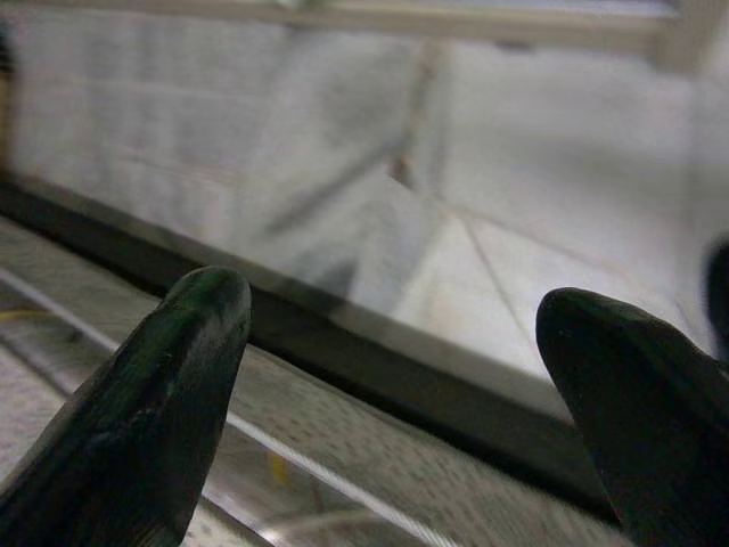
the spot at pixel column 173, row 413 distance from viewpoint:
2.6 inches
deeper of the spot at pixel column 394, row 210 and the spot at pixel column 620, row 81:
the spot at pixel column 394, row 210
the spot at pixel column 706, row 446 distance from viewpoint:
2.3 inches
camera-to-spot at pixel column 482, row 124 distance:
25.0 inches
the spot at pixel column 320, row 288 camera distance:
29.4 inches
